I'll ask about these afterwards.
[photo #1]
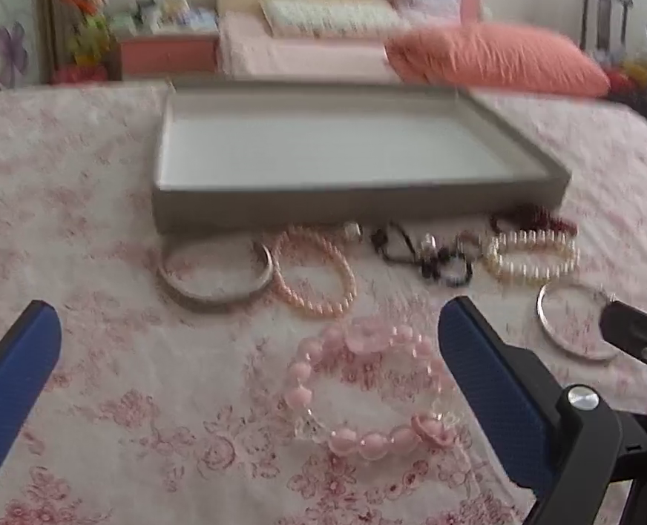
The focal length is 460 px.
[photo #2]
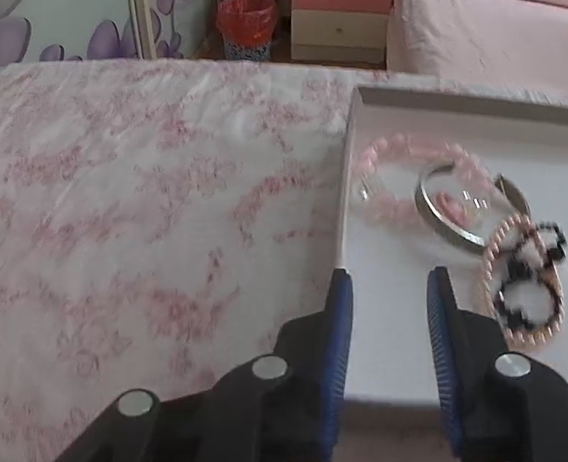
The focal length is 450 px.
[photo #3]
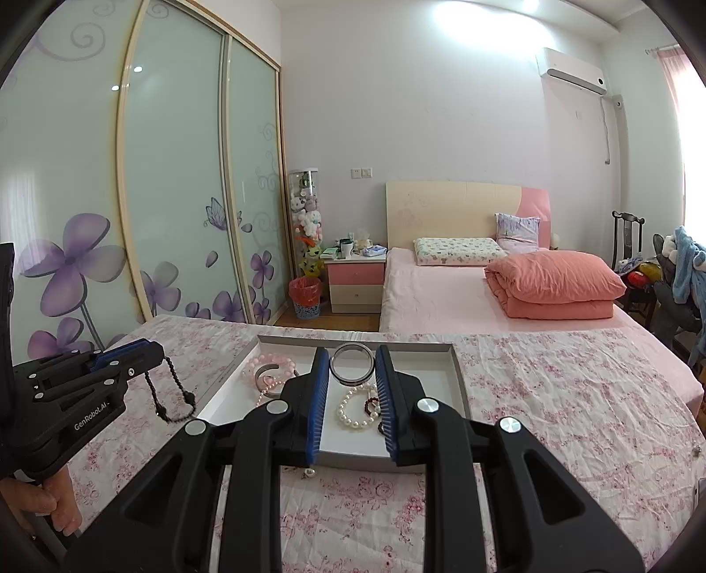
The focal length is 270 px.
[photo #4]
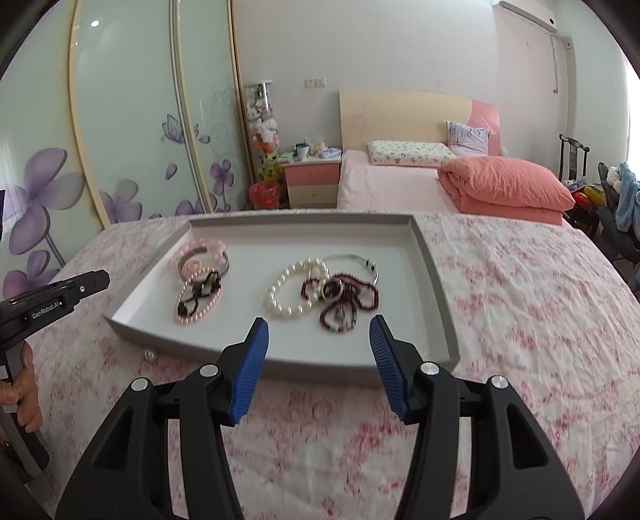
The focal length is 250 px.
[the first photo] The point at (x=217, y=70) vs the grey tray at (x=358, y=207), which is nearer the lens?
The grey tray at (x=358, y=207)
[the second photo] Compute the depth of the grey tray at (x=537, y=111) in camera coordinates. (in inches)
10.2 inches
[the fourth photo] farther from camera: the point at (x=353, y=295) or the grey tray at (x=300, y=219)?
The grey tray at (x=300, y=219)
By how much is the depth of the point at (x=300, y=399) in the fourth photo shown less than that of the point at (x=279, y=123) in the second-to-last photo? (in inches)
73.8 inches
